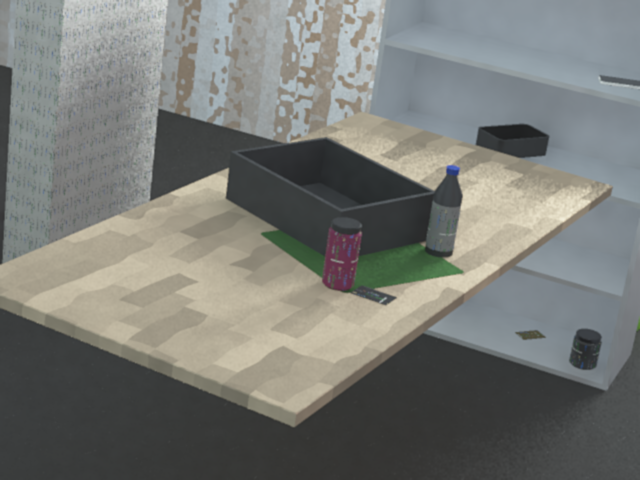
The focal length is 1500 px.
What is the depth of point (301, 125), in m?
6.158
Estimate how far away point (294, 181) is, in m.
3.709
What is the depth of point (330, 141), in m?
3.714
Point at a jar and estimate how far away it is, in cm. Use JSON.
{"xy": [342, 254], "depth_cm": 314.5}
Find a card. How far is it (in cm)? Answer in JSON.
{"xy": [373, 295], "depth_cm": 318.3}
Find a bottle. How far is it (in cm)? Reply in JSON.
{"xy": [445, 215], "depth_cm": 338.7}
